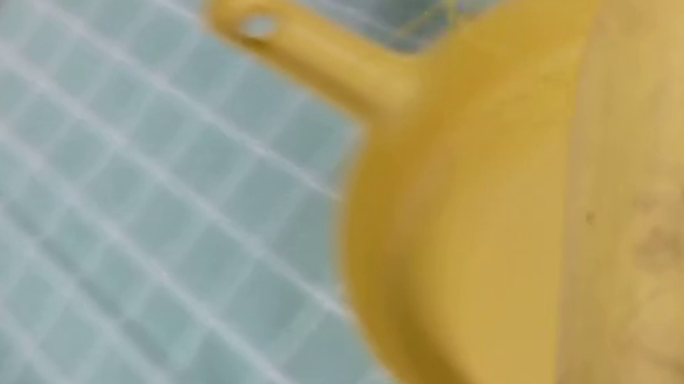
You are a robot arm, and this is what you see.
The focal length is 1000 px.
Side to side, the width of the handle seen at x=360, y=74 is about 2.7 cm.
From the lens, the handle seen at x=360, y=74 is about 41.3 cm away.
